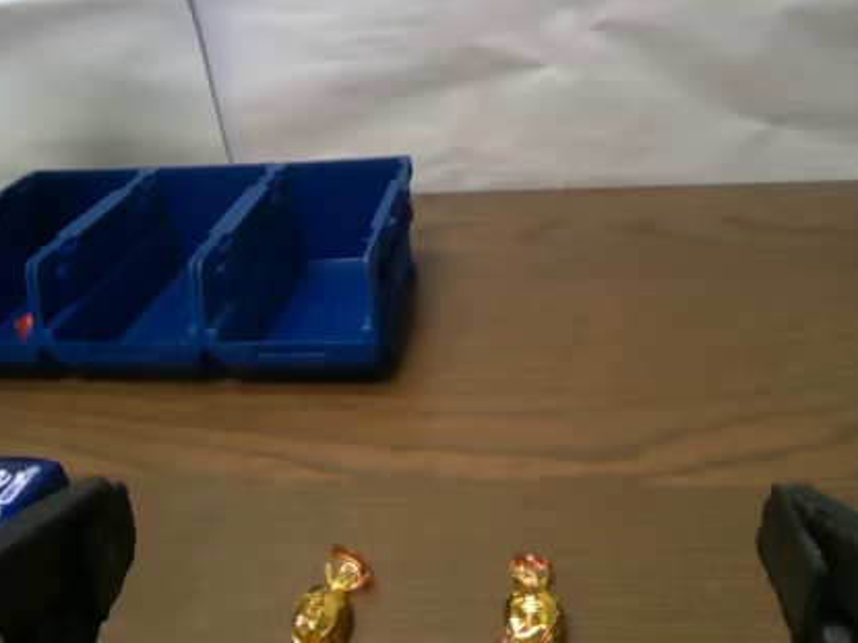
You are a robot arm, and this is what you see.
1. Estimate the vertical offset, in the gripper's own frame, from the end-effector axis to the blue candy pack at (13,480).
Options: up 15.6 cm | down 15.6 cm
down 15.6 cm
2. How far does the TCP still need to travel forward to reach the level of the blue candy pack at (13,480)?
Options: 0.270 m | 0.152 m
0.152 m
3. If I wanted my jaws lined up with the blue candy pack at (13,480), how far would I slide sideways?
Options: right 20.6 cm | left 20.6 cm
left 20.6 cm
